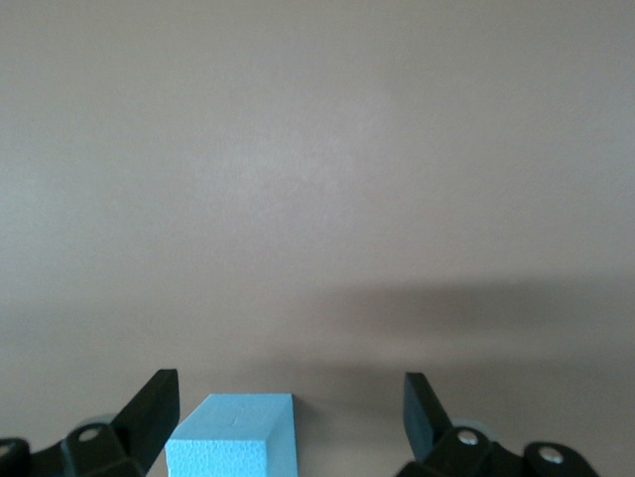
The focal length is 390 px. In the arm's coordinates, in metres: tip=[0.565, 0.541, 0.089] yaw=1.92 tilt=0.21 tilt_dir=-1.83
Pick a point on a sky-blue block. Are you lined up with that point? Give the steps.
Sky-blue block: at (236, 434)
Spot straight below the gripper: (326, 330)
Gap right in the image ≈ -0.038 m
Gap up in the image ≈ -0.041 m
Image right, in the arm's axes = (cos(yaw), sin(yaw)) = (cos(1.92), sin(1.92)) = (-0.342, 0.940)
Image up, in the arm's axes = (-sin(yaw), cos(yaw)) = (-0.940, -0.342)
Move = gap right * image right + gap up * image up = -0.038 * (-0.342, 0.940) + (-0.041) * (-0.940, -0.342) = (0.052, -0.022) m
Target = tip + move = (0.565, 0.541) + (0.052, -0.022) = (0.617, 0.519) m
Length of the move = sqrt(0.052^2 + (-0.022)^2) = 0.056 m
Lined up (within 0.02 m)? 0.056 >= 0.02, so no
